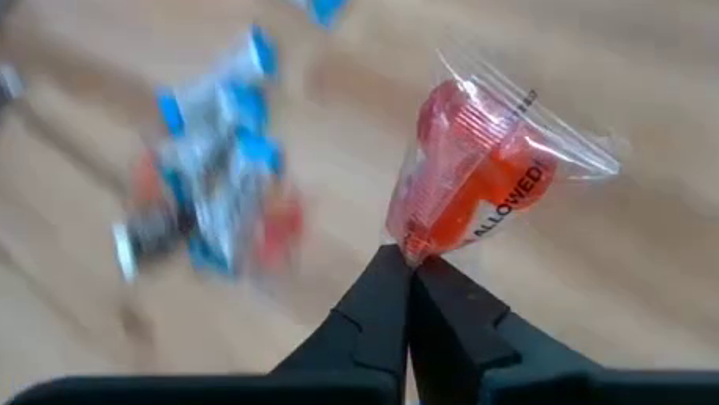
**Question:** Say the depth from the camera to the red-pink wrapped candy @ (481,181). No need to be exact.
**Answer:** The red-pink wrapped candy @ (481,181) sits about 10 cm away.

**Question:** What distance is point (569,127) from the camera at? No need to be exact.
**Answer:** Approximately 27 cm.

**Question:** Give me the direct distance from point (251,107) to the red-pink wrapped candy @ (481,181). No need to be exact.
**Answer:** About 27 cm, straight-line.

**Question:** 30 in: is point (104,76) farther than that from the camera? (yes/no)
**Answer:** no

